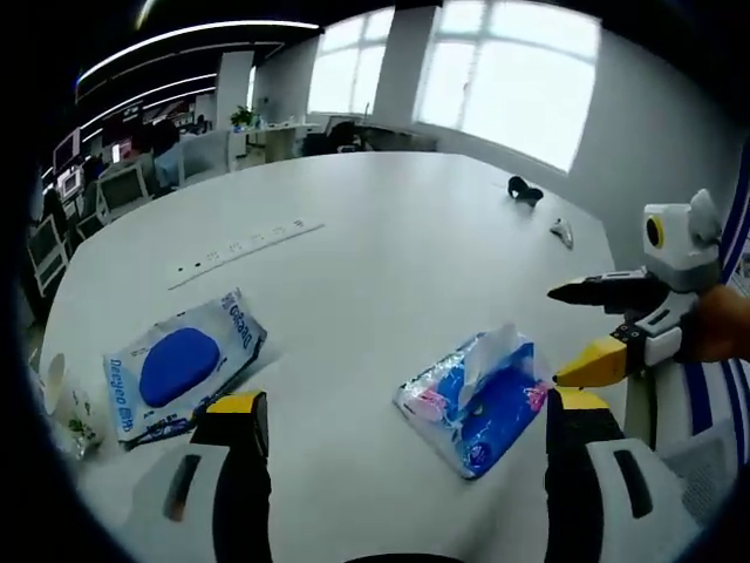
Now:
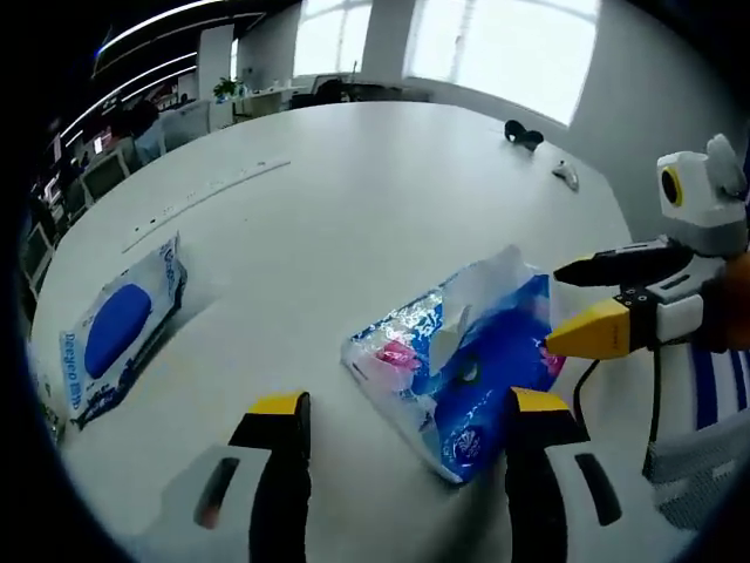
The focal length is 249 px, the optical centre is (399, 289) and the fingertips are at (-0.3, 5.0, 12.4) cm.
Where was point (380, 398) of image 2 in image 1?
[423, 426]
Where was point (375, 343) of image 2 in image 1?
[418, 388]
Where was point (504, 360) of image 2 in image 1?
[500, 401]
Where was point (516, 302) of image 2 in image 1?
[510, 362]
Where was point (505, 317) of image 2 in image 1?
[502, 373]
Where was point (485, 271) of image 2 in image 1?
[489, 343]
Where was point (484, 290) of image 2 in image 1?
[488, 356]
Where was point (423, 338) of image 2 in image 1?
[450, 386]
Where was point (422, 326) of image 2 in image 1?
[449, 378]
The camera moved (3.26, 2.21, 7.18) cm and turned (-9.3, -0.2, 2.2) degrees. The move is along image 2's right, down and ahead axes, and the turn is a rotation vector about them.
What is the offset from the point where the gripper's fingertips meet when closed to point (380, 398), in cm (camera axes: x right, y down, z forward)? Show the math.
Match in image 1: (423, 426)
Lens distortion: too large to triangulate
Depth ≈ 12.5 cm
Right of the camera ≈ -1.0 cm
Down from the camera ≈ 5.9 cm
From the fingertips = (right, down, depth) - fingertips = (-1.0, 5.9, 12.5) - (-0.3, 5.0, 12.4) = (-0.7, 0.9, 0.1) cm
Between the fingers? yes
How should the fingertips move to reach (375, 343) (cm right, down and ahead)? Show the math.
Match in image 1: (418, 388)
Lens distortion: small
Corrected for the turn = (418, 388) rotated by (9.3, 0.2, -2.2) degrees = (421, 343)
Shift in x = 421 - 375 = 46 px
Pixels from centre = 421 - 399 = 22 px
Depth = (focal length × move right - pixels from centre × move ahead) / shift = (249 × 3.26 - 22 × 7.18) / 46 = (811.74 - 157.96) / 46 = 653.78 / 46 = 14.2 cm
Right of the camera = (x - centre x) × depth / focal length = (375 - 399) × 14.2 / 249 = -1.4 cm
Down from the camera = (y - centre y) × depth / focal length = (343 - 289) × 14.2 / 249 = 3.1 cm
From the fingertips = (right, down, depth) - fingertips = (-1.4, 3.1, 14.2) - (-0.3, 5.0, 12.4) = (-1.1, -1.9, 1.8) cm
Between the fingers? no
